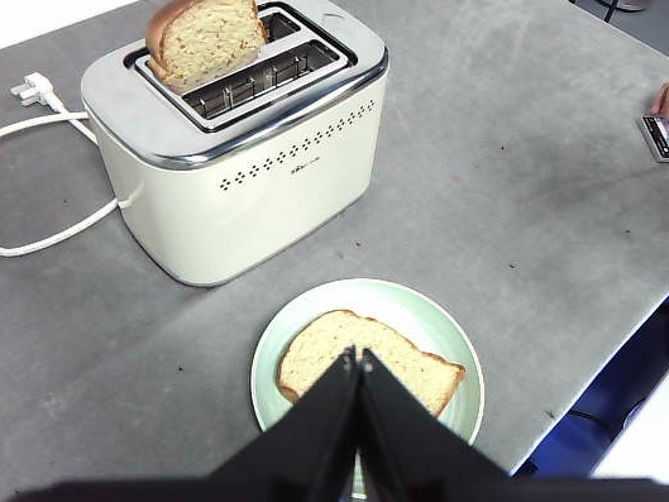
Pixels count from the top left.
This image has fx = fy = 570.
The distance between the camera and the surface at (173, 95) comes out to 45.8 centimetres.
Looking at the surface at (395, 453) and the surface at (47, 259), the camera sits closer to the surface at (395, 453).
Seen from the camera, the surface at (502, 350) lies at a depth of 54.1 centimetres.
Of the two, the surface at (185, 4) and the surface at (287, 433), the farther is the surface at (185, 4).
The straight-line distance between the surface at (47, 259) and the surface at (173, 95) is 23.6 centimetres.
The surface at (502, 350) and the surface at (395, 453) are 48.6 centimetres apart.
